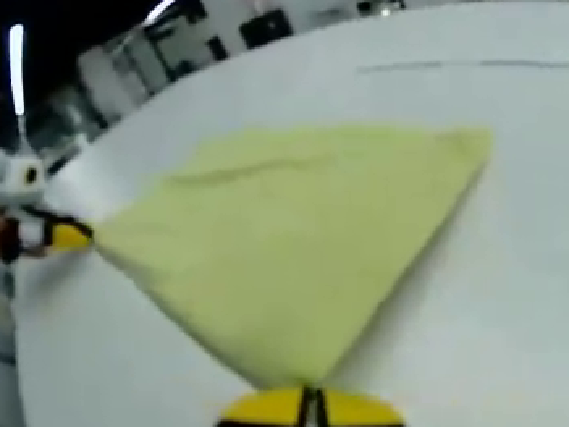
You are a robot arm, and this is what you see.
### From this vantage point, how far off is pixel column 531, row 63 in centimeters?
About 28.8 centimetres.

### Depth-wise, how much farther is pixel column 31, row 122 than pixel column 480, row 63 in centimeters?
About 385.0 centimetres.

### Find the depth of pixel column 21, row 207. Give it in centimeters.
About 36.4 centimetres.

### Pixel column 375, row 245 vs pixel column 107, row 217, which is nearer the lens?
Pixel column 375, row 245.

